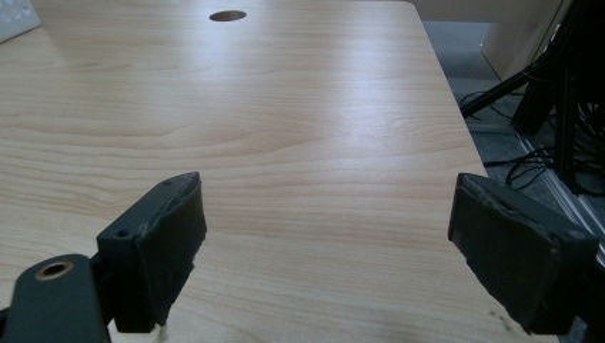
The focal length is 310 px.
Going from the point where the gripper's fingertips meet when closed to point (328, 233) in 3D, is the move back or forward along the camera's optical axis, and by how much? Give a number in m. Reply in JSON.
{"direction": "forward", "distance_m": 0.039}

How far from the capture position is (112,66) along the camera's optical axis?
0.306 metres

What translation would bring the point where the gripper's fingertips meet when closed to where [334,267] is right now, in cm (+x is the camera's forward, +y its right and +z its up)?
(2.5, 0.6, -3.6)

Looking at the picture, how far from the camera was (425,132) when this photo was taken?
212 millimetres

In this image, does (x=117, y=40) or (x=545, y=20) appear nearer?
(x=117, y=40)

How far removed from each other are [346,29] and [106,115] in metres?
0.274

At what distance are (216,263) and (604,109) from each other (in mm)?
1231

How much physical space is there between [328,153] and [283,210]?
54mm

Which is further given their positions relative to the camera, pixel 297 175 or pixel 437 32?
pixel 437 32

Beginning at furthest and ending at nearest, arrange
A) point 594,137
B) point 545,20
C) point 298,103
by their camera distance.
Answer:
point 545,20 → point 594,137 → point 298,103

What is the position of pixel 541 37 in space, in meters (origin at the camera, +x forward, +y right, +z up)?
(1.059, 0.824, 0.458)

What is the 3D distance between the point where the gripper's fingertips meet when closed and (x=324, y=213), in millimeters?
51

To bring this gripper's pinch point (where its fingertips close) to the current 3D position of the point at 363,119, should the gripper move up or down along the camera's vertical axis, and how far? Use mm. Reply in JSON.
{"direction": "up", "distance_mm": 44}

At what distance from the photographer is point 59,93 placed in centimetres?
26.4

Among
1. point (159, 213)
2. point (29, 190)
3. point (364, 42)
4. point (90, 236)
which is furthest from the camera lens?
point (364, 42)

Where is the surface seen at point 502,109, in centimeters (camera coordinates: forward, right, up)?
(118.6, 77.4, 23.8)

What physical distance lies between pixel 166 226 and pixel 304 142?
14.2 centimetres

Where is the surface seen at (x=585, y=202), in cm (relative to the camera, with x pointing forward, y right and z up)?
(89.5, 82.4, -9.0)

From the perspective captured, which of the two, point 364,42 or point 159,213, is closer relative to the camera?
point 159,213

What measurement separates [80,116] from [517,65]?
1439mm

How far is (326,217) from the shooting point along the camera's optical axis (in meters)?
0.159

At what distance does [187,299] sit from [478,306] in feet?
0.390

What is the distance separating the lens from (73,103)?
252 millimetres

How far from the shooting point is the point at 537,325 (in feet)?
0.222

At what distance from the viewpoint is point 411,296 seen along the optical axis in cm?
12.8

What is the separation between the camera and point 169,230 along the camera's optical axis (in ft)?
0.243

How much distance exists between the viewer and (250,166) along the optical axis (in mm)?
190
